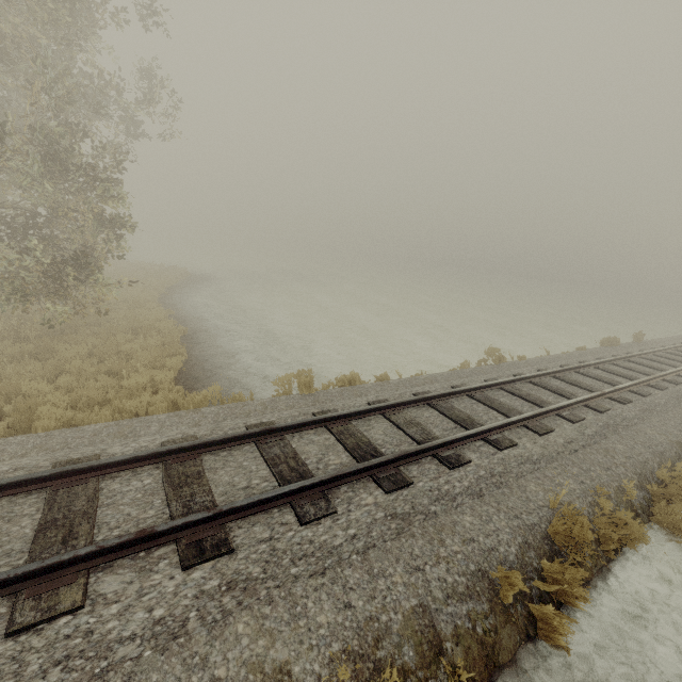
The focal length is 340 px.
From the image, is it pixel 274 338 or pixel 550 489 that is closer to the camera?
pixel 550 489

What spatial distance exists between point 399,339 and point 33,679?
1587 cm

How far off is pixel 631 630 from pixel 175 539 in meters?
6.04

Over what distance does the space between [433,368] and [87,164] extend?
12.9 m

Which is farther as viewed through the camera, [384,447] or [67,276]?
[67,276]

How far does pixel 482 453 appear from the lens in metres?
6.46

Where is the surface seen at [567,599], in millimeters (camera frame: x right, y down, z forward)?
(2887, 3295, 4348)

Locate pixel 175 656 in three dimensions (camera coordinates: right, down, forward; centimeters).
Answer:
(-150, 286, 309)

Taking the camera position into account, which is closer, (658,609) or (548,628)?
(548,628)

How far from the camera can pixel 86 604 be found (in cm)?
327

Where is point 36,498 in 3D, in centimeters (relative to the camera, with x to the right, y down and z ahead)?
(-391, 202, 438)

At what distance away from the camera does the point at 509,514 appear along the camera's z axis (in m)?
5.22

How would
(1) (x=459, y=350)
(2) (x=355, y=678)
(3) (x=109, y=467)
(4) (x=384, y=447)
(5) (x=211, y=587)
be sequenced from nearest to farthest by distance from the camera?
(2) (x=355, y=678) → (5) (x=211, y=587) → (3) (x=109, y=467) → (4) (x=384, y=447) → (1) (x=459, y=350)

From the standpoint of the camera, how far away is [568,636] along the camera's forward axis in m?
3.91

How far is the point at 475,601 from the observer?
13.2 ft

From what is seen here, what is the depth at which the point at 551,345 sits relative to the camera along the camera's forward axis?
803 inches

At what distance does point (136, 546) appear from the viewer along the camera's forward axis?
3.81 metres

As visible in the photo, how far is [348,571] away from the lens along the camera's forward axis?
4.05 m

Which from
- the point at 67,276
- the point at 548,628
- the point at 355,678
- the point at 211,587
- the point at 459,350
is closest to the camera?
the point at 355,678

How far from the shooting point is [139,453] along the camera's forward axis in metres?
5.06

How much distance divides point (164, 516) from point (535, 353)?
62.6 ft

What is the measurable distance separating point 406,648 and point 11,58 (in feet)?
52.7
